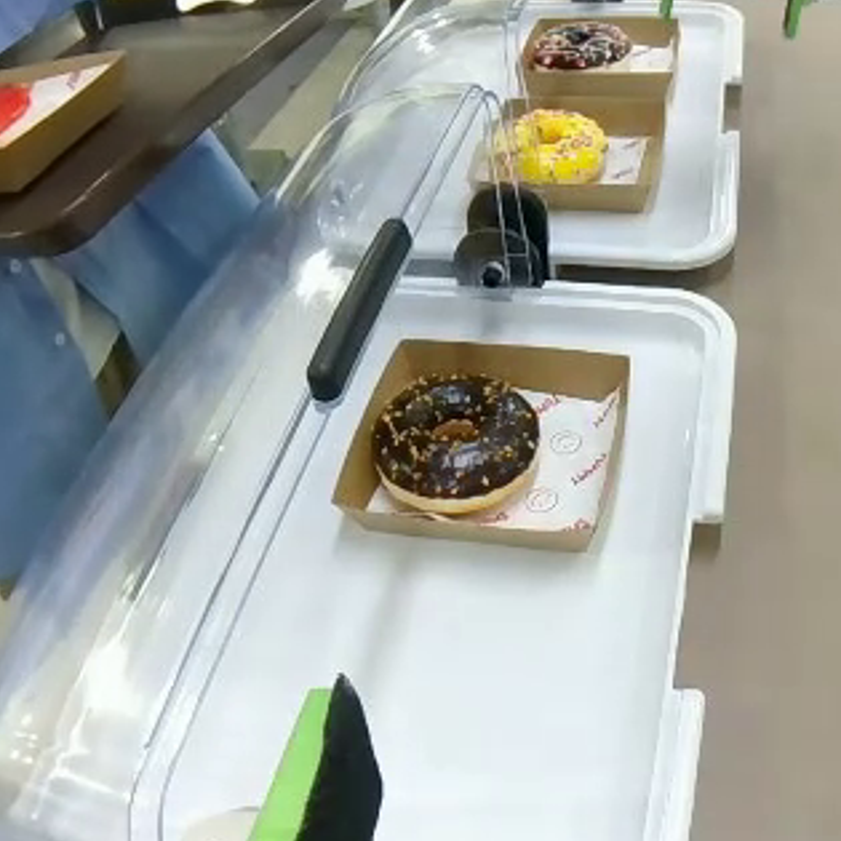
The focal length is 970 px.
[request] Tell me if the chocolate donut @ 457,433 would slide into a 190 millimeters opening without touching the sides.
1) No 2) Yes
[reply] 2
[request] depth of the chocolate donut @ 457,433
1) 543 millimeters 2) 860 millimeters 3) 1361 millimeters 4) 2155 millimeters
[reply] 1
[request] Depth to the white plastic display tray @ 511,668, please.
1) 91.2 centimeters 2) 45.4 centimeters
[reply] 2
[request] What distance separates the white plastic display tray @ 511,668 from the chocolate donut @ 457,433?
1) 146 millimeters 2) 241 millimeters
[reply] 1
